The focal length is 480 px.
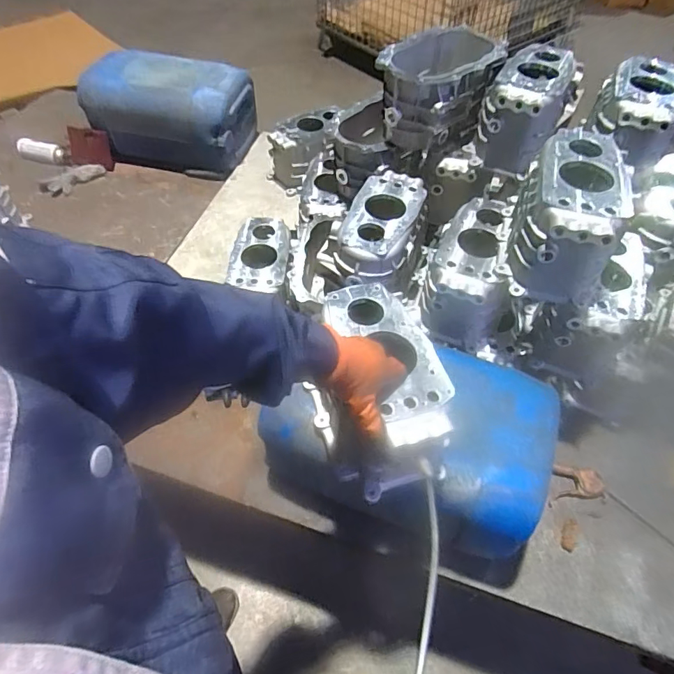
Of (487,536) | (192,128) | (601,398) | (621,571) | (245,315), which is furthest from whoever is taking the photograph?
(192,128)

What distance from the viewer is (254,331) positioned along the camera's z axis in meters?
0.403

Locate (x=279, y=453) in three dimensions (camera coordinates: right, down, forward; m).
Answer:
(-0.098, 0.198, 0.807)

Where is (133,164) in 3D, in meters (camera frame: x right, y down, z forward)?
(-0.670, -0.569, 1.564)

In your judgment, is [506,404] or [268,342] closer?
[268,342]

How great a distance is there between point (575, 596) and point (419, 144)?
0.921m

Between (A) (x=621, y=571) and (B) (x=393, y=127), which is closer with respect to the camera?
(A) (x=621, y=571)

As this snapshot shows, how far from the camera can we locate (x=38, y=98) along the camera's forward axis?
2.116 m

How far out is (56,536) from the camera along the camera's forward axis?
18.1 cm

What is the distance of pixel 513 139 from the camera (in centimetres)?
92.1

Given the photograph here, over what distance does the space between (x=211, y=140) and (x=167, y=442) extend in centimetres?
93.4

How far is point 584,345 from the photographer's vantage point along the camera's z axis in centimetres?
80.5

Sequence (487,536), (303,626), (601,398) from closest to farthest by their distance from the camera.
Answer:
1. (487,536)
2. (601,398)
3. (303,626)

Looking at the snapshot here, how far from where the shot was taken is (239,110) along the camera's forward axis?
4.917ft

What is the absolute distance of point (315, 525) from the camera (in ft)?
2.816

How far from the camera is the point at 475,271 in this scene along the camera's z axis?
835 mm

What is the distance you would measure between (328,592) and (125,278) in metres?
1.114

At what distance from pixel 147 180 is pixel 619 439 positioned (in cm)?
148.0

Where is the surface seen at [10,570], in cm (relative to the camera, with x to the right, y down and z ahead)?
(-11.1, 7.9, 16.2)

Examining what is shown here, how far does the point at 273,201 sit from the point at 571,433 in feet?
3.335

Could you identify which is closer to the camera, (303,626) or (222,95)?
(303,626)

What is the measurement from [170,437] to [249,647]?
56.2 cm

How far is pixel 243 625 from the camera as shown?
44.51 inches
